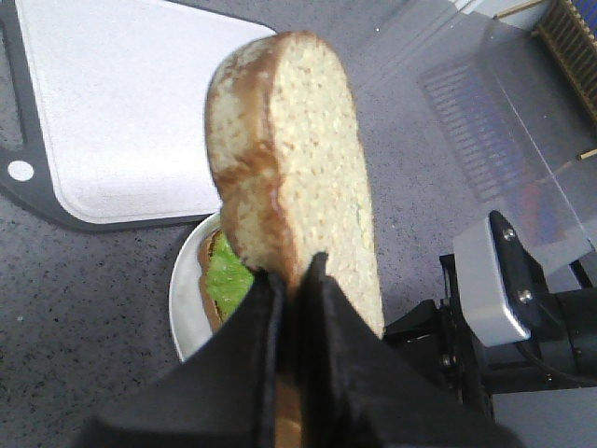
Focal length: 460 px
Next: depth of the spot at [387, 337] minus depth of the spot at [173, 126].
-3.5 inches
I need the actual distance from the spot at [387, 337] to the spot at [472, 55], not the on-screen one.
33.6 inches
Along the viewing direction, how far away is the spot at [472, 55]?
39.3 inches
